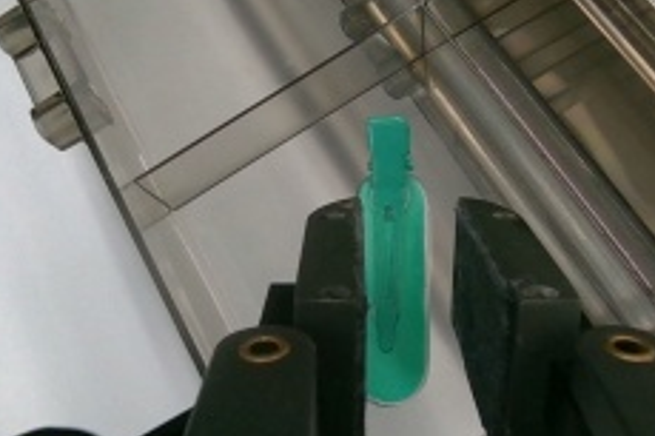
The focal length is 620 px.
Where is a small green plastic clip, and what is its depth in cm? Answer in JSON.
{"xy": [394, 192], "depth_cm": 9.7}
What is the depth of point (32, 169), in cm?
21.4
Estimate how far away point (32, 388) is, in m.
0.190
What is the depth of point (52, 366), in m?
0.191
